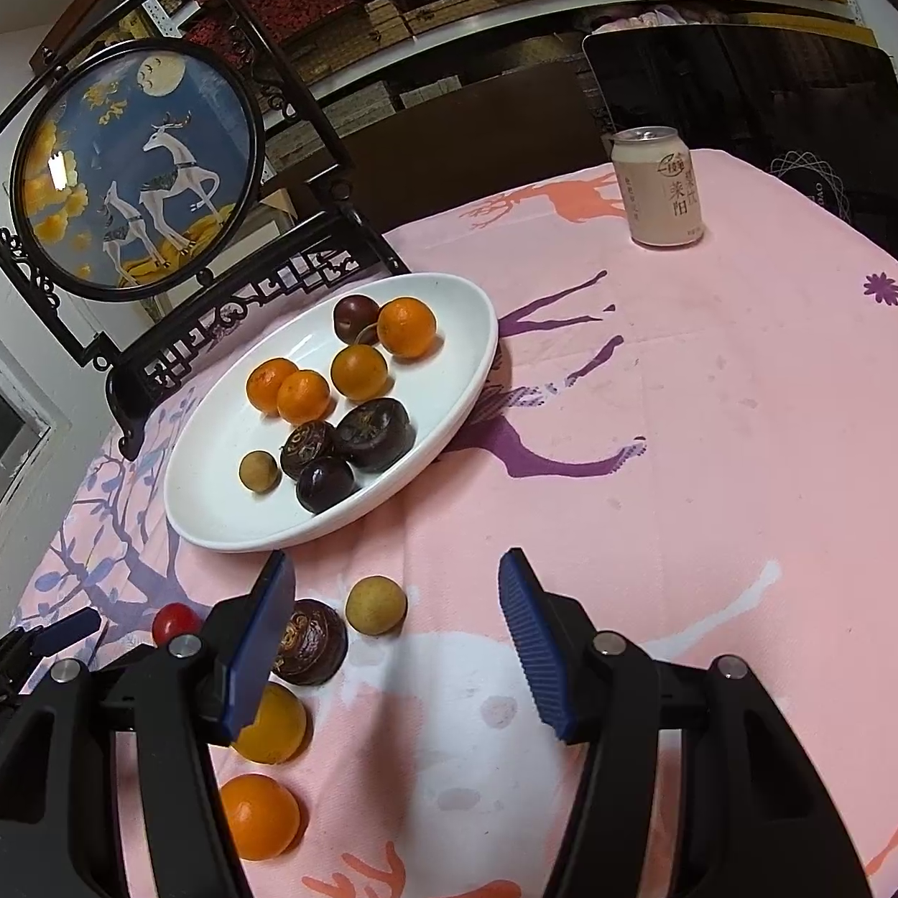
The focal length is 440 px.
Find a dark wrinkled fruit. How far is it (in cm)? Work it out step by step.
Location: (376, 433)
Endpoints: (346, 458), (404, 409)
Size in the image = √((404 − 346)² + (458 − 409)²) = 76 px
Real size ≈ 3.9 cm
Depth = focal length × real size / size in the image = 440 × 3.9 / 76 = 22.6 cm
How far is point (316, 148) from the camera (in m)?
0.990
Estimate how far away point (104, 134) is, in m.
0.298
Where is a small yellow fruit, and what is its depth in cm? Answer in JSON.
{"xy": [276, 734], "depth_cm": 14.1}
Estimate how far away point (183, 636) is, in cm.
7.6
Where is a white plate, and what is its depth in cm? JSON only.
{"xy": [212, 511], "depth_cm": 27.6}
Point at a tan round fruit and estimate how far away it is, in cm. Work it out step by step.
Location: (376, 605)
Endpoints: (350, 593), (402, 619)
Size in the image = √((402 − 350)² + (619 − 593)²) = 58 px
Real size ≈ 2.4 cm
Depth = focal length × real size / size in the image = 440 × 2.4 / 58 = 18.2 cm
